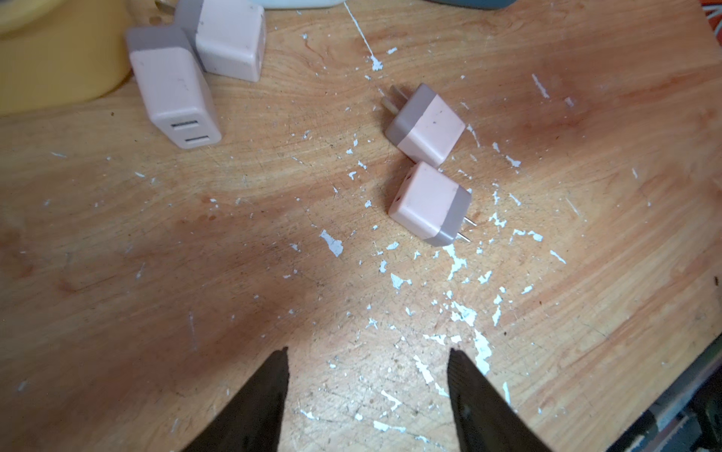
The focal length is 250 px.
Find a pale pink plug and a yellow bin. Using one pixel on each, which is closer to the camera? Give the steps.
Pale pink plug: pixel (430, 206), depth ≈ 16.8 cm
Yellow bin: pixel (71, 69), depth ≈ 12.0 cm
Depths: 12.0 < 16.8
Answer: yellow bin
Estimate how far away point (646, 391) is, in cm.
22.7
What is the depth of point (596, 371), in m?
0.216
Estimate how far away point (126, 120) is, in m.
0.152
